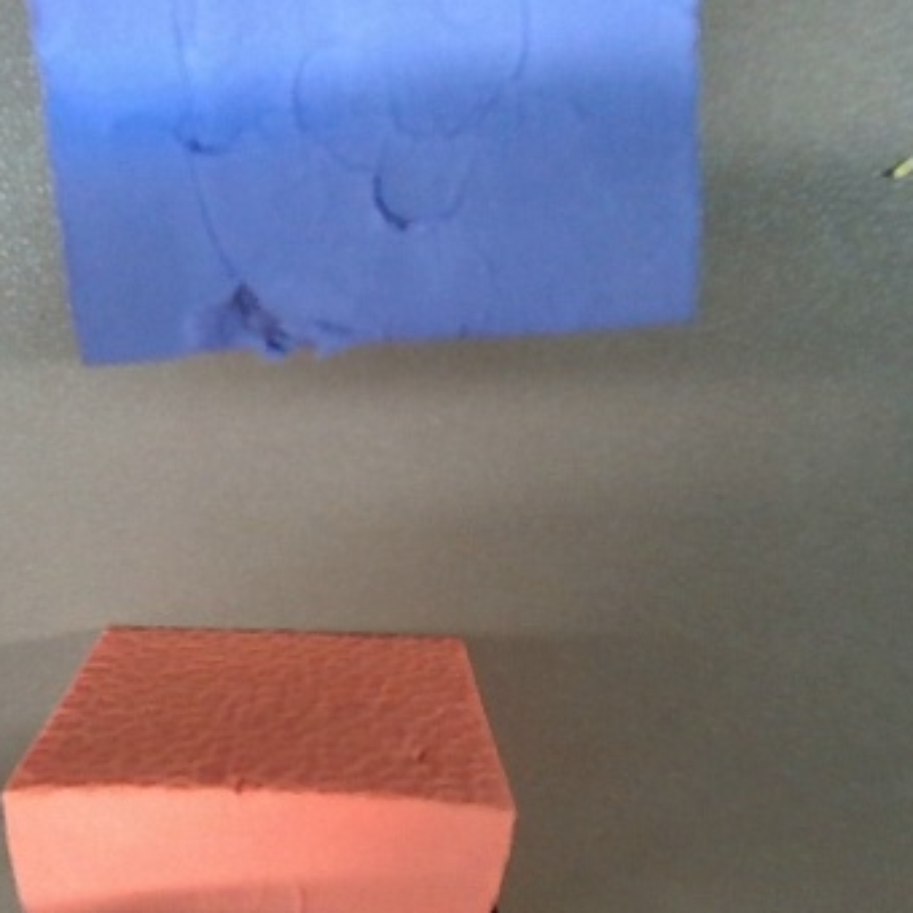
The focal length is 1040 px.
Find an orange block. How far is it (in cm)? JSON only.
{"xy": [259, 825], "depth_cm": 11.9}
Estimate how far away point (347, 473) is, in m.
0.167
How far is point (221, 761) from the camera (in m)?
0.124
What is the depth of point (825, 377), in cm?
16.2
